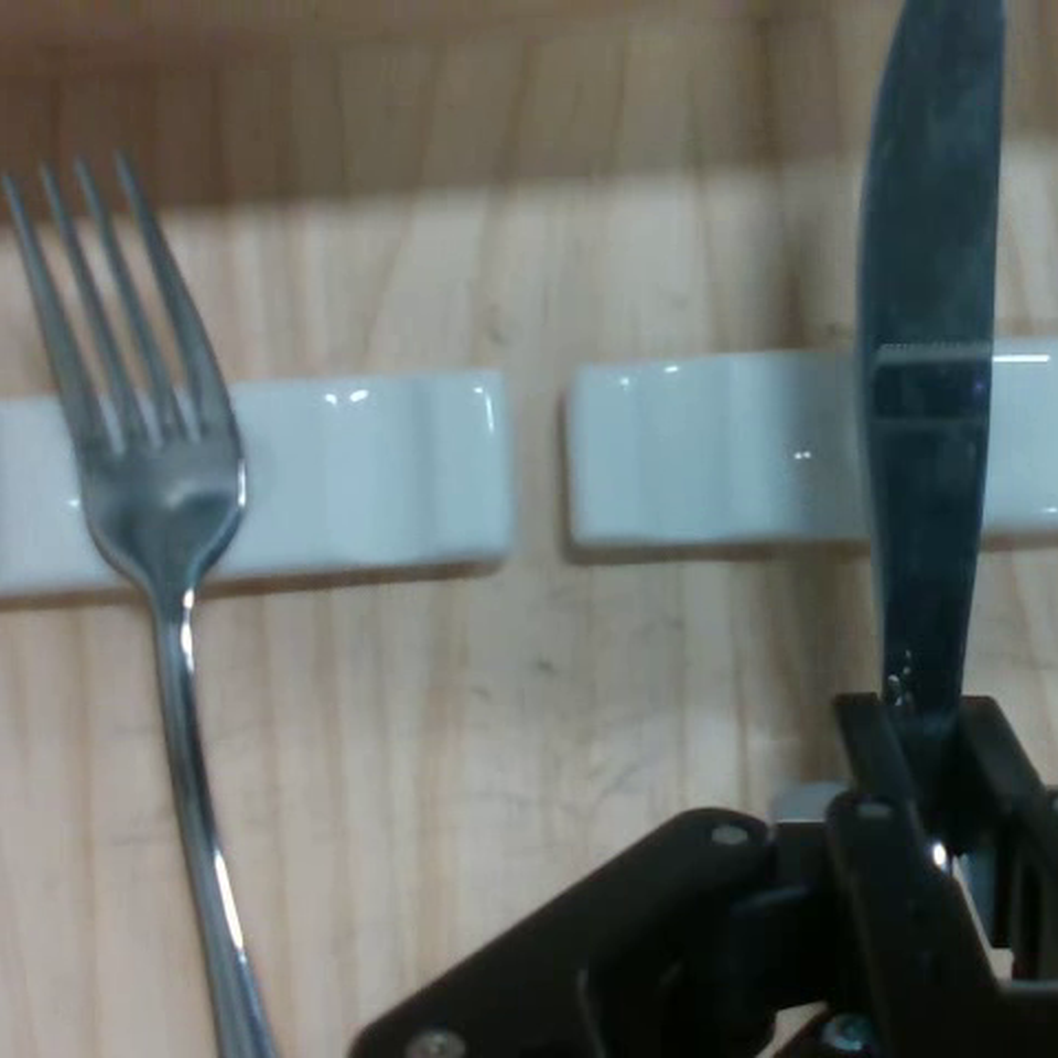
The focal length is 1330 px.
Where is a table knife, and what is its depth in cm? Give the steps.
Position in the image: (931, 333)
Endpoints: (861, 368), (991, 373)
Span in pixels = √((991 − 861)² + (373 − 368)²) = 130 px
True span ≈ 1.6 cm
Depth = focal length × true span / span in pixels = 1330 × 1.6 / 130 = 16.4 cm
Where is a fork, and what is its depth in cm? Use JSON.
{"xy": [153, 510], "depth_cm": 21.8}
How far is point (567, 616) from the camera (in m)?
0.226
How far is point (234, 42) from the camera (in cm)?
22.5
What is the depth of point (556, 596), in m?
0.226
